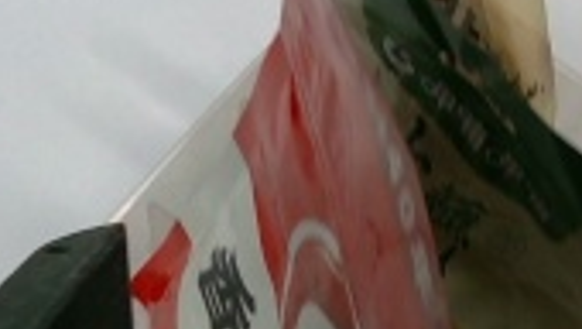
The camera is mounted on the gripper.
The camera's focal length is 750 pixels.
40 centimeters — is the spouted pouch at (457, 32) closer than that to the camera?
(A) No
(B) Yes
(B) Yes
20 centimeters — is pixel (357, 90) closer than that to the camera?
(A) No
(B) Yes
(B) Yes
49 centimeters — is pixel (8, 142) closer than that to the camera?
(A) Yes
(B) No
(A) Yes
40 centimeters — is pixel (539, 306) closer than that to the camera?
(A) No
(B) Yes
(B) Yes
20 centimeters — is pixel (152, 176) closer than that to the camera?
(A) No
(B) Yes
(A) No
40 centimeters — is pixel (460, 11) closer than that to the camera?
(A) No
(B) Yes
(B) Yes
